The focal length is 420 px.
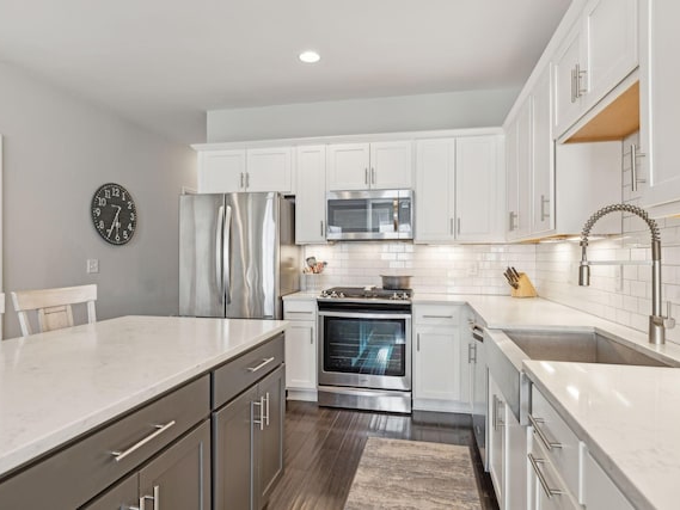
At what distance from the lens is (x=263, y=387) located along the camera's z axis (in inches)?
73.0

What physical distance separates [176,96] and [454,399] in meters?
3.62

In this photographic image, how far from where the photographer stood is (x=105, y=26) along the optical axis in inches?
106

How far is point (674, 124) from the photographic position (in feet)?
3.38

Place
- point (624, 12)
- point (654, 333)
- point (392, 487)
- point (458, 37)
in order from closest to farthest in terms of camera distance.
1. point (624, 12)
2. point (654, 333)
3. point (392, 487)
4. point (458, 37)

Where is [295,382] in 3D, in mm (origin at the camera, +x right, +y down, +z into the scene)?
(-382, 1098, 3583)

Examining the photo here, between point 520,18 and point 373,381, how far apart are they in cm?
277

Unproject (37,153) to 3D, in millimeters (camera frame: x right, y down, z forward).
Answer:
(-2507, -842, 3406)

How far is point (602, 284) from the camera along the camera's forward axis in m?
2.34

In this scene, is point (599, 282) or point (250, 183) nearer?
point (599, 282)

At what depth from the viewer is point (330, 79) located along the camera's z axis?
11.6ft

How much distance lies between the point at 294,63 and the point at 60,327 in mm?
2425

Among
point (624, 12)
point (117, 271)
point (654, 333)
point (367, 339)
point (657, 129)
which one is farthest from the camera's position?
point (117, 271)

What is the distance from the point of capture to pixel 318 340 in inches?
139

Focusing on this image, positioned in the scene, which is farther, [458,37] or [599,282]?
[458,37]

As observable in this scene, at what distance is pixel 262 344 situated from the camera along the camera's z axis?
186 cm

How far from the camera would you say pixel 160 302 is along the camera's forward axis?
511 cm

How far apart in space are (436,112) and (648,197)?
3.02 metres

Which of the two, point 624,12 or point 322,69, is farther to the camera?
point 322,69

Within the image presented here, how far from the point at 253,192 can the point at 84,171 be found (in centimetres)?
170

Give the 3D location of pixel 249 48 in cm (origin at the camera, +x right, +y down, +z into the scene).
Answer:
(-65, -148, 298)

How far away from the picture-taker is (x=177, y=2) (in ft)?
8.00

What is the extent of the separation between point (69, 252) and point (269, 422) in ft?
9.45
